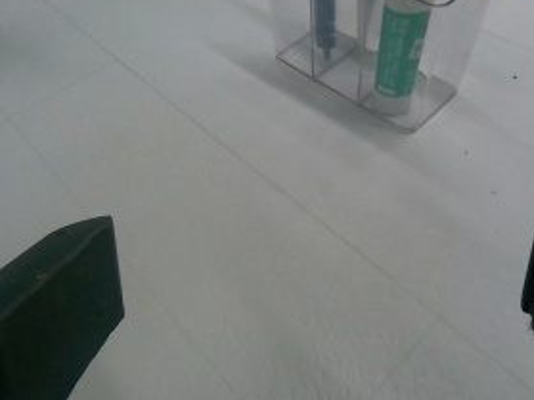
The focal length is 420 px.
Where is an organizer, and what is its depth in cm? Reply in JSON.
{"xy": [378, 35], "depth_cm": 22.8}
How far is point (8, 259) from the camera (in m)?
0.232
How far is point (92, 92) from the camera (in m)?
0.311
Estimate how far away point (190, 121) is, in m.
0.285
